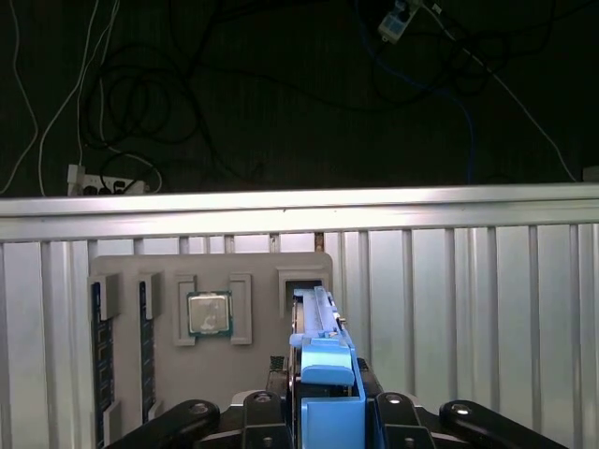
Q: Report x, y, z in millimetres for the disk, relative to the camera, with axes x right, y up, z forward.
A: [9, -44, 144]
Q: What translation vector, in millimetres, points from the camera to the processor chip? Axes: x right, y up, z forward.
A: [-76, -70, 306]
